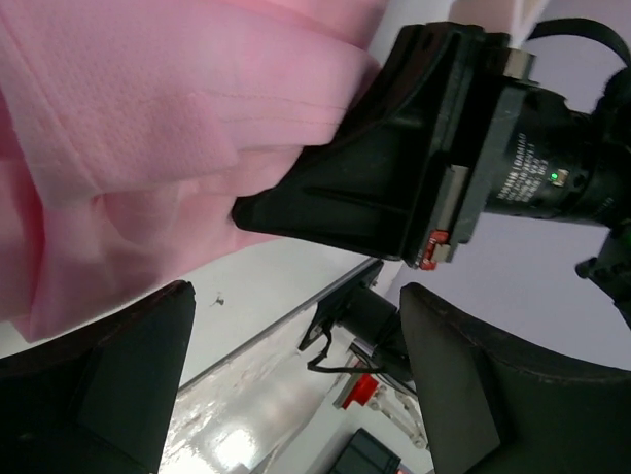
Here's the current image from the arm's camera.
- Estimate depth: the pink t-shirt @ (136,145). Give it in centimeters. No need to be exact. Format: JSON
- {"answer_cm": 8}
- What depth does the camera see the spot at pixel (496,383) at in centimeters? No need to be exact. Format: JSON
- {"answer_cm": 8}
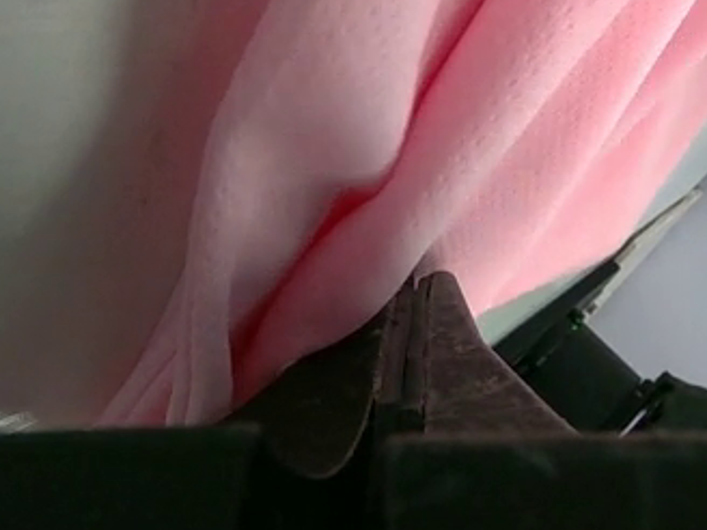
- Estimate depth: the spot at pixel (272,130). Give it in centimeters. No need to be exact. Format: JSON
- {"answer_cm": 10}
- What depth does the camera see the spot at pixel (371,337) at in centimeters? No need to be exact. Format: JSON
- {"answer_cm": 11}
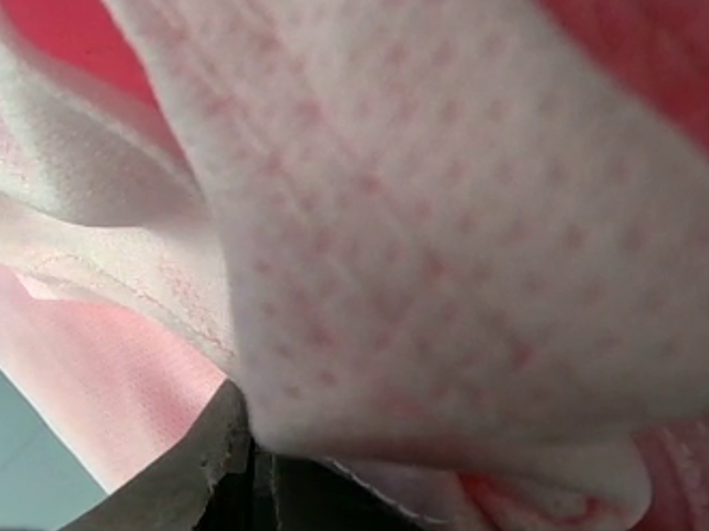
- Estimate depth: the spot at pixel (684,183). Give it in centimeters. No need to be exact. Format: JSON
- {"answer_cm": 8}
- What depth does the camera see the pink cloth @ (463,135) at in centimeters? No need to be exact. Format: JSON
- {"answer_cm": 8}
